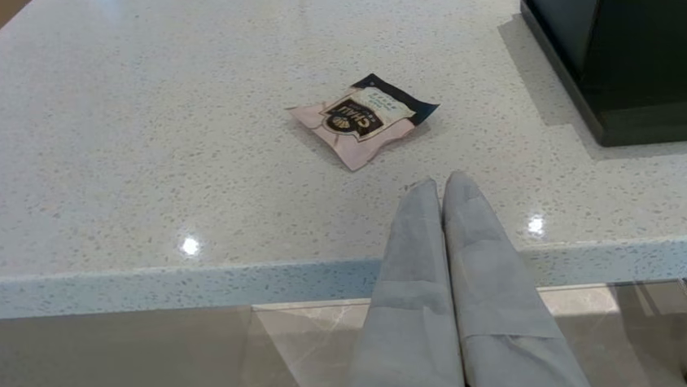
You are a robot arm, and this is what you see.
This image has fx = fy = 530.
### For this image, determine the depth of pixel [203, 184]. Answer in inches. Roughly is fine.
14 inches

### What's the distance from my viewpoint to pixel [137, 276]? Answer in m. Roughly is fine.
0.31 metres

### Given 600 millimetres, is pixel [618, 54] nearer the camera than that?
yes

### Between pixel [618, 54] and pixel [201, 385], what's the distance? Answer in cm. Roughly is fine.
86 centimetres

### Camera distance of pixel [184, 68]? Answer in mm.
495 millimetres

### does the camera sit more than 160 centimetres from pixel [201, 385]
no

